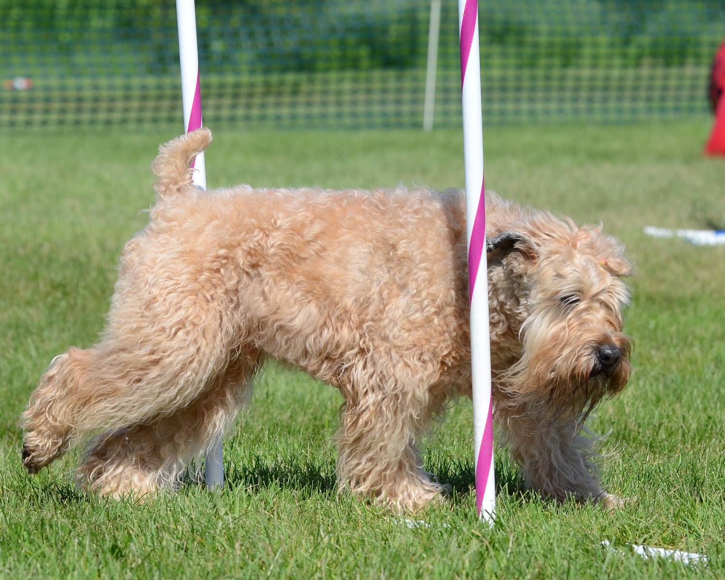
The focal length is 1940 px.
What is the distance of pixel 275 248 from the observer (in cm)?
796

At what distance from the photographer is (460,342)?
7867 millimetres

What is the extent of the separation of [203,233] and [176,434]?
1.26 meters

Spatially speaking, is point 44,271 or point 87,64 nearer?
point 44,271

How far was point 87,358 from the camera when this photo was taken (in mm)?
8500

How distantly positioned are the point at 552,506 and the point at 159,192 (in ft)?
7.27

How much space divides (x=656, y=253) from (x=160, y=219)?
1109cm

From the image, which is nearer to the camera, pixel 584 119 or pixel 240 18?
pixel 584 119

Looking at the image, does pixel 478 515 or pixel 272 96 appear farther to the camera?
pixel 272 96

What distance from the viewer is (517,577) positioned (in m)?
6.68

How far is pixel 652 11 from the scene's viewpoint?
187 feet

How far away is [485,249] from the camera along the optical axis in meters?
7.46

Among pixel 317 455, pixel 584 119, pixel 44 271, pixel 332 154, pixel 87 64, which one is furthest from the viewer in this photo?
pixel 87 64

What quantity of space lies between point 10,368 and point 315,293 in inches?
198

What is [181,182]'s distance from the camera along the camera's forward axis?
28.2ft

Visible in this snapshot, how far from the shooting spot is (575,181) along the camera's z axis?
86.3ft

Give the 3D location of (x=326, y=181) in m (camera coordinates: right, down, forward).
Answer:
(-0.49, -1.45, 25.98)

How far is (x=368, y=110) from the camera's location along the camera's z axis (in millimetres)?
44500

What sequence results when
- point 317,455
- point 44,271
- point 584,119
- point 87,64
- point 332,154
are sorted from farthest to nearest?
point 87,64, point 584,119, point 332,154, point 44,271, point 317,455

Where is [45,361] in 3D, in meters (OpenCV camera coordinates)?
(-2.11, 0.48, 12.87)

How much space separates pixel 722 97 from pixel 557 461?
845 inches

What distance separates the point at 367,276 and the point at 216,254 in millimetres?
637

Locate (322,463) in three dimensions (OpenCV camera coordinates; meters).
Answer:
(-0.20, 0.87, 9.73)
